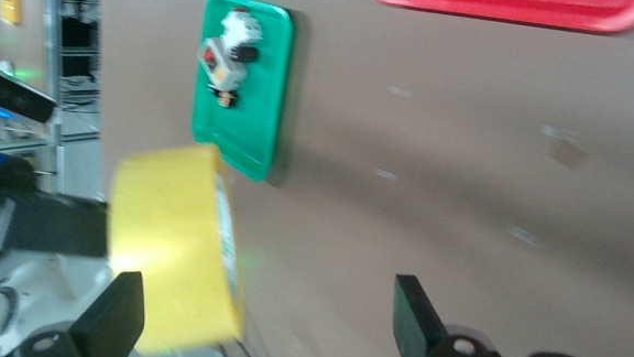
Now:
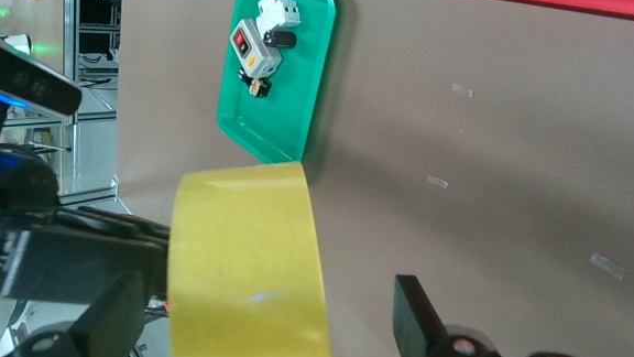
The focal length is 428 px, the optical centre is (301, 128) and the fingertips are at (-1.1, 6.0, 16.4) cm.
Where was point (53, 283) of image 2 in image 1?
[35, 242]
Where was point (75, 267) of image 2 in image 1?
[52, 228]
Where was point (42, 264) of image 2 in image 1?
[26, 229]
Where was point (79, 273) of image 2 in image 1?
[55, 233]
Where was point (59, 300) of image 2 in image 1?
[41, 252]
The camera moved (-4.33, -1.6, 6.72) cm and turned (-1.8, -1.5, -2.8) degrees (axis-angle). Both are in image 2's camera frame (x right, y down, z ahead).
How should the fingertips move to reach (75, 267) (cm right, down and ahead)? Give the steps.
In image 1: (52, 228)
Lens distortion: small
Without the rotation = (52, 228) rotated by (1.8, 1.5, 2.8) degrees = (64, 201)
Disparity in y = 201 − 267 = -66 px
Pixels from centre = 201 − 128 = 73 px
Depth = (focal length × move down − pixels from centre × move ahead) / disparity = (428 × (-1.6) − 73 × 6.72) / (-66) = (-684.8 − 490.56) / (-66) = -1175.36 / (-66) = 17.8 cm
Right of the camera ≈ -9.5 cm
Down from the camera ≈ 5.9 cm
Offset = (right, down, depth) − fingertips = (-9.5, 5.9, 17.8) − (-1.1, 6.0, 16.4) = (-8.4, -0.1, 1.4) cm
If I closed now, would that point be between the fingertips? no
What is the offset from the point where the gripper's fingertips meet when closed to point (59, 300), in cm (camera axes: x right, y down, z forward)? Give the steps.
In image 1: (41, 252)
Lens distortion: small
Without the rotation = (41, 252) rotated by (1.8, 1.5, 2.8) degrees = (53, 224)
Disparity in y = 224 − 300 = -76 px
Pixels from centre = 224 − 128 = 96 px
Depth = (focal length × move down − pixels from centre × move ahead) / disparity = (428 × (-1.6) − 96 × 6.72) / (-76) = (-684.8 − 645.12) / (-76) = -1329.92 / (-76) = 17.5 cm
Right of the camera = (x − centre x) × depth / focal length = (59 − 301) × 17.5 / 428 = -9.9 cm
Down from the camera = (y − centre y) × depth / focal length = (300 − 128) × 17.5 / 428 = 7.0 cm
Offset = (right, down, depth) − fingertips = (-9.9, 7.0, 17.5) − (-1.1, 6.0, 16.4) = (-8.8, 1.0, 1.1) cm
If I closed now, would that point be between the fingertips? no
